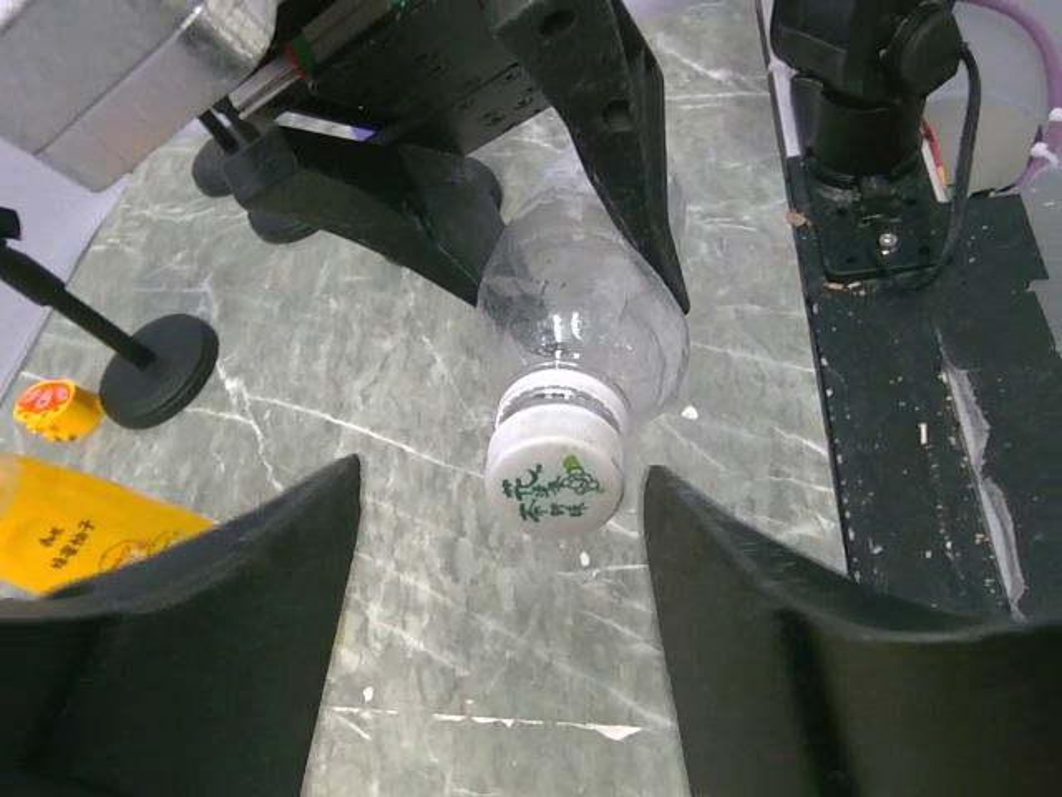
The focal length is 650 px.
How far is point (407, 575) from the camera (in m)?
0.391
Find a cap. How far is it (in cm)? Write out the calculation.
Position in the image: (555, 455)
Opposite edges: (550, 537), (564, 371)
Size in the image = sqrt((564 - 550)**2 + (537 - 371)**2) = 167 px
True size ~ 3.7 cm
Distance from the camera = focal length * true size / size in the image = 650 * 3.7 / 167 = 14.4 cm
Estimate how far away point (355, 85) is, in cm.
14.0
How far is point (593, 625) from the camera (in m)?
0.343
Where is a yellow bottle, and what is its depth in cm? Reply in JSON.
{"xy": [72, 527], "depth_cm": 28.8}
